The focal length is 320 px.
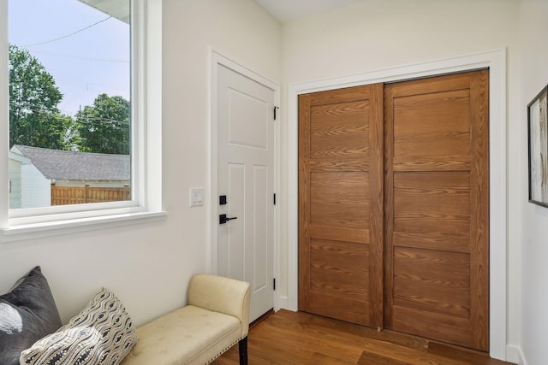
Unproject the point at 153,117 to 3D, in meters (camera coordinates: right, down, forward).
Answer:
(-0.72, -0.39, 1.91)

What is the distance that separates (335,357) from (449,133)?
1.83m

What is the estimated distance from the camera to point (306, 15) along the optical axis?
2873mm

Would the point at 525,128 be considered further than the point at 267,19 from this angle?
No

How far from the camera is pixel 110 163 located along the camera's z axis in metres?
1.79

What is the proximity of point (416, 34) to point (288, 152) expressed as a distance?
1.40 m

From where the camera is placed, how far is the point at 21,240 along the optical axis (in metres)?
1.29

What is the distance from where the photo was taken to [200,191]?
2146 millimetres

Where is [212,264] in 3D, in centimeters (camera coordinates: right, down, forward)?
(-43, 58, 223)

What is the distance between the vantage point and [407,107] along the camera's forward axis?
2547mm

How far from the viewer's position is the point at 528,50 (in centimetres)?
191

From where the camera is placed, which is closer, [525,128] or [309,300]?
[525,128]

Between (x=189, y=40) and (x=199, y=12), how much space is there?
0.23 metres

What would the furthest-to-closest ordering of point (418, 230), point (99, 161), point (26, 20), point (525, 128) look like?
point (418, 230) → point (525, 128) → point (99, 161) → point (26, 20)

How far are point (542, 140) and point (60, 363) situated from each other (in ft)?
7.37

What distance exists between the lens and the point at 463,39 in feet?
7.58

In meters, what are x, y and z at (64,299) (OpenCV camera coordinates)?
(-0.94, 0.53, 1.43)

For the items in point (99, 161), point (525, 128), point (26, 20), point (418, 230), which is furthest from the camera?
point (418, 230)

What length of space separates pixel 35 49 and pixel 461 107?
2.64 metres

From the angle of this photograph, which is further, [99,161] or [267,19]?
[267,19]

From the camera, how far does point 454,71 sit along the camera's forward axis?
235cm

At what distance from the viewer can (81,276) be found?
1491mm

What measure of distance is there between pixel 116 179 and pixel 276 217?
60.1 inches
